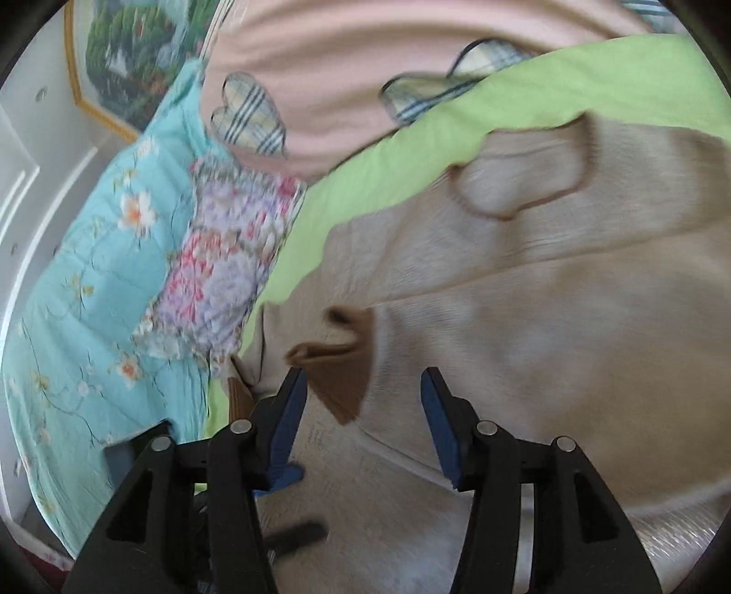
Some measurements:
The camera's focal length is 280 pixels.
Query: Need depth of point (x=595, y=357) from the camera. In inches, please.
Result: 4.1
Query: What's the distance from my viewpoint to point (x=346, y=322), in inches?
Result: 8.4
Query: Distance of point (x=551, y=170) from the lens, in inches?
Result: 6.0
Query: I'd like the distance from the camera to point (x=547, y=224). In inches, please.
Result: 5.8
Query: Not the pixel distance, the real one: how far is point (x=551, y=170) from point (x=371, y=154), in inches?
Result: 11.8
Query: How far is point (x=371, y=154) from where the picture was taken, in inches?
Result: 15.4
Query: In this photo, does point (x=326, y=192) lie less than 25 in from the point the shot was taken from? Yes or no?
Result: yes
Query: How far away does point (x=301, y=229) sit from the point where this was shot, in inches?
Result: 19.4
